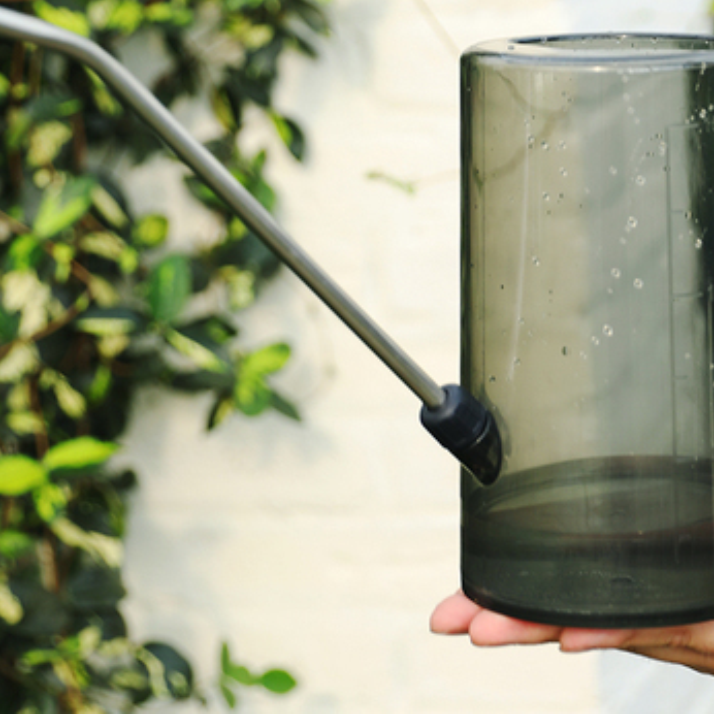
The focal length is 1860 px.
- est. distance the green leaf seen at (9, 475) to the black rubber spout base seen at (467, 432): 32.6 cm
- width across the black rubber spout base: 1.8 cm
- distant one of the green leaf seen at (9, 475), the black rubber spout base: the green leaf
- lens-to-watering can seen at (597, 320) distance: 56.8 cm
